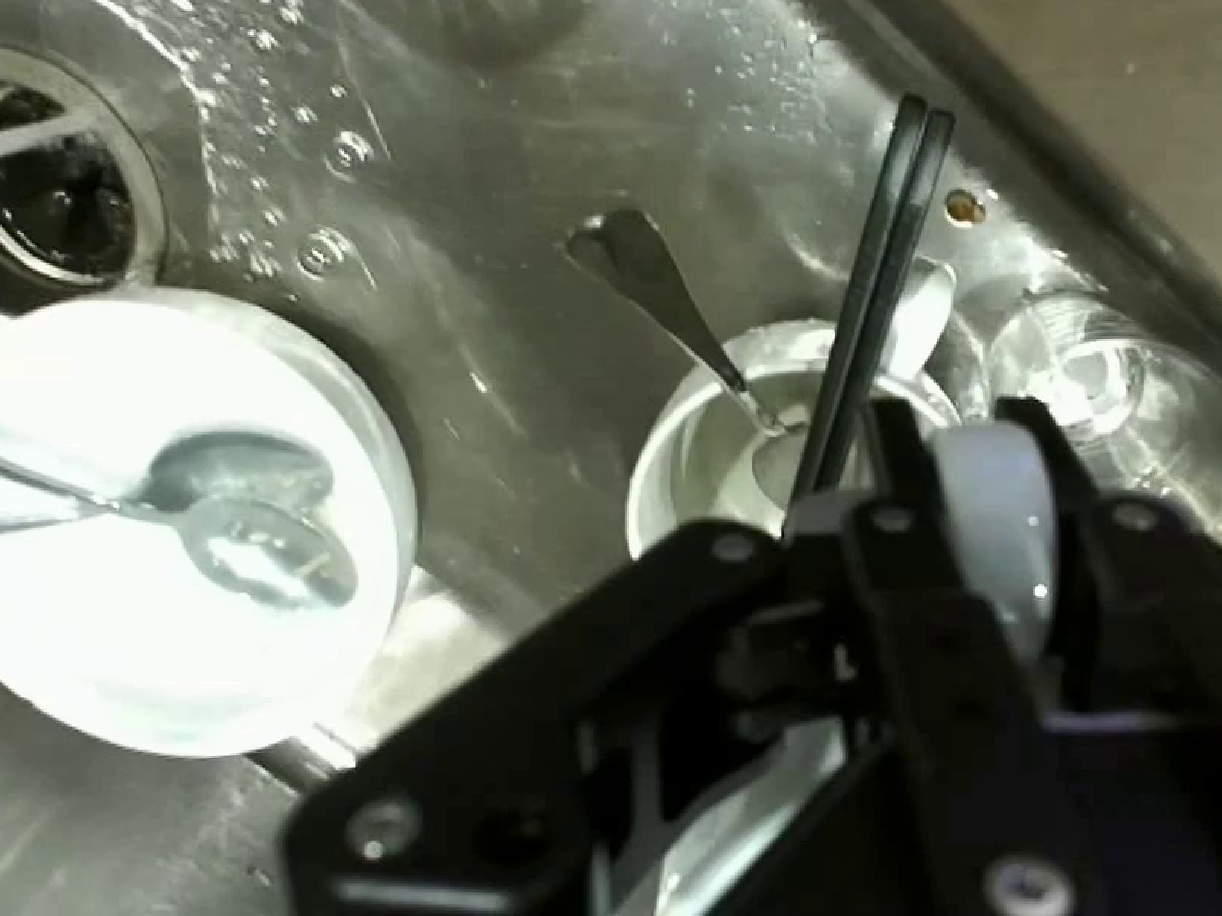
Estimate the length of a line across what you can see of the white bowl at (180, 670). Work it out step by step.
Physical size ≈ 16.5 cm
Opposite edges: (162, 290), (171, 753)
Size in pixels = √((171 − 162)² + (753 − 290)²) = 463 px
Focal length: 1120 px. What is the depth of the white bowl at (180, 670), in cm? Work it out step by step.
Depth = focal length × physical size / size in pixels = 1120 × 16.5 / 463 = 39.9 cm
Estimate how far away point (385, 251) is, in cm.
40.2
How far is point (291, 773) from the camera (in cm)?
46.4
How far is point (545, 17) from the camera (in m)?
0.365
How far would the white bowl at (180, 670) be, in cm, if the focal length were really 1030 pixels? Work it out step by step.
Depth = focal length × physical size / size in pixels = 1030 × 16.5 / 463 = 36.7 cm
